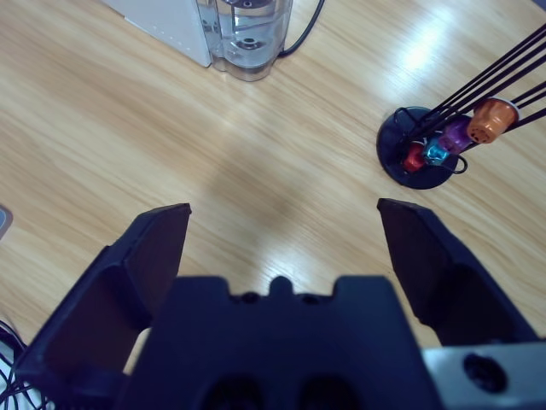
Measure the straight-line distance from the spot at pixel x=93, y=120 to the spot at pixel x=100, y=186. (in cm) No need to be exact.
8 centimetres.

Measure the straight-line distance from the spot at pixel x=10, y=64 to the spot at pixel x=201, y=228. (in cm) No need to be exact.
31 centimetres.

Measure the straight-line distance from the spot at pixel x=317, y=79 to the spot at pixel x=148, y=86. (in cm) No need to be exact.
21 centimetres.

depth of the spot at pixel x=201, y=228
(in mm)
300 millimetres.

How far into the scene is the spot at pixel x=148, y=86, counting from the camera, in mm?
309 millimetres.

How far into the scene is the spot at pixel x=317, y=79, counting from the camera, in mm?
335 millimetres.

